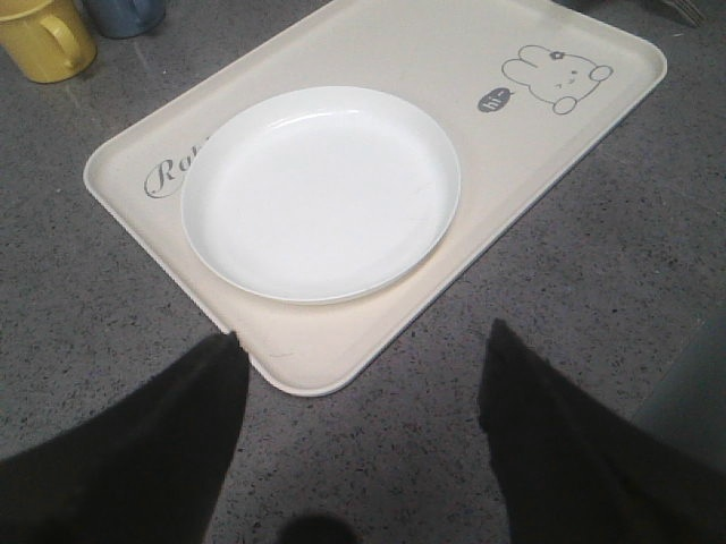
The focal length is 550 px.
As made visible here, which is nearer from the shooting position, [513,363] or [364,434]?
[513,363]

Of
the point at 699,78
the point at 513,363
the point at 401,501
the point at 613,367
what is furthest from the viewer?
the point at 699,78

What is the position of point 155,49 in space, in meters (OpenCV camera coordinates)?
(-0.188, -0.178, 0.505)

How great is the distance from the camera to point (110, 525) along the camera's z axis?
71 mm

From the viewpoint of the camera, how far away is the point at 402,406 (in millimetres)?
296

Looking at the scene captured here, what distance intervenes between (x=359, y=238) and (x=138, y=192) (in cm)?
16.8

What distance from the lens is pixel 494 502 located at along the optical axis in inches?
10.45

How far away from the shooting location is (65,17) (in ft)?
1.492

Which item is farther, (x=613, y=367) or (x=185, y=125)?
(x=185, y=125)

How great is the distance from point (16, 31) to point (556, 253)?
17.37 inches

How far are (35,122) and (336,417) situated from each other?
0.359 meters

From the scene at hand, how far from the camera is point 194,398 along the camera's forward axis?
0.307 ft

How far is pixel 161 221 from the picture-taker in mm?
383

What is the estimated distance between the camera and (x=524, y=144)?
0.395 meters

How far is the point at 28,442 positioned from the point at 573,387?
0.314m

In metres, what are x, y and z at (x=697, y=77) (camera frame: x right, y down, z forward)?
(0.247, -0.126, 0.416)

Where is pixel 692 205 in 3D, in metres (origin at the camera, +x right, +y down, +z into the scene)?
(0.206, -0.026, 0.352)

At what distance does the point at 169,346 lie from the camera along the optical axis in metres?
0.330

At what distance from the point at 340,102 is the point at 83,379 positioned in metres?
0.253

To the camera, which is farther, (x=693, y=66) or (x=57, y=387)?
(x=693, y=66)

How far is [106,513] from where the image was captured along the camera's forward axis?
0.070m

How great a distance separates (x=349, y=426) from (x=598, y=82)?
1.031 feet

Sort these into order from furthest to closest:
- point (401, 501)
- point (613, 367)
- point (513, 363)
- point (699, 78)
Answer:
1. point (699, 78)
2. point (613, 367)
3. point (401, 501)
4. point (513, 363)
